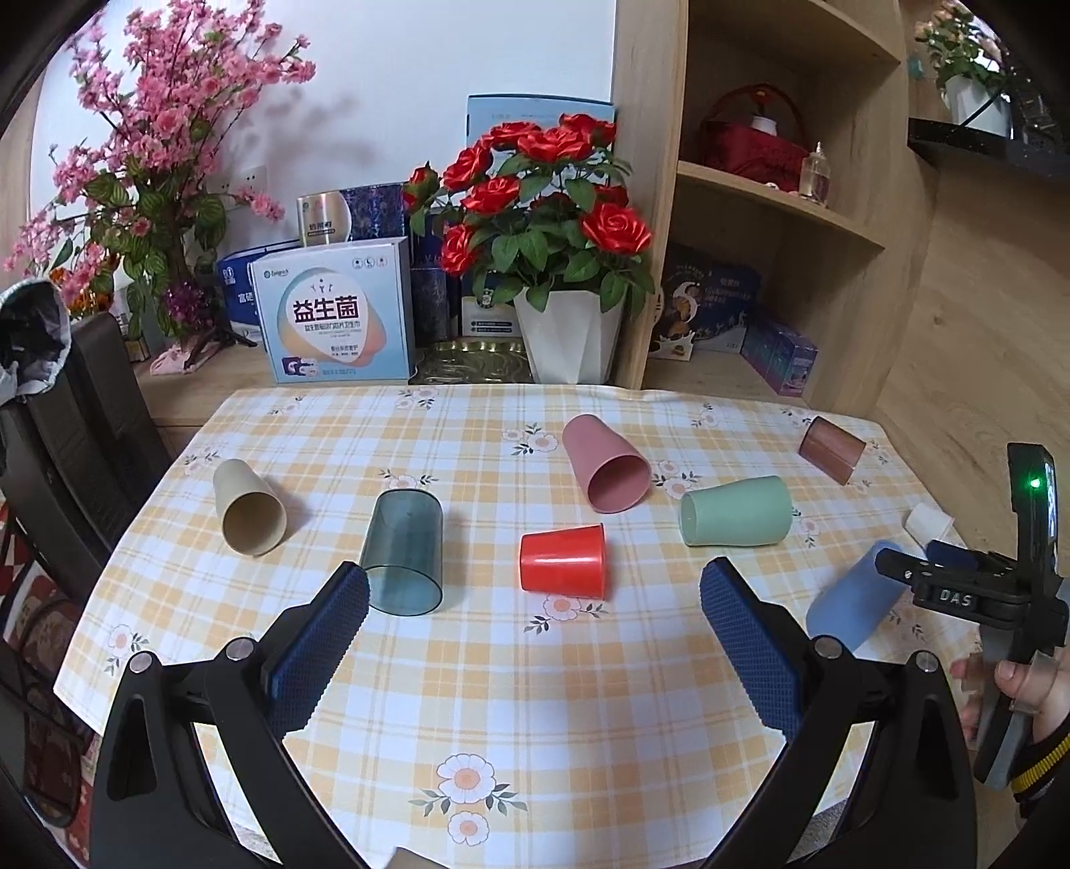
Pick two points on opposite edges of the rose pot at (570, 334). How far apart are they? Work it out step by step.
Real size ≈ 13.8 cm
Opposite edges: (521, 336), (616, 338)
Size in the image = √((616 - 521)² + (338 - 336)²) = 95 px
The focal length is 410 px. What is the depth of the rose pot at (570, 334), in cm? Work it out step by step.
Distance from the camera = focal length · real size / size in the image = 410 · 13.8 / 95 = 59.6 cm
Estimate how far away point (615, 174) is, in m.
0.382
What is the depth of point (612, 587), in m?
0.340
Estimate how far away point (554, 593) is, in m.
0.317
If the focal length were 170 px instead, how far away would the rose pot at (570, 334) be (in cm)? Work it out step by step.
Distance from the camera = focal length · real size / size in the image = 170 · 13.8 / 95 = 24.7 cm
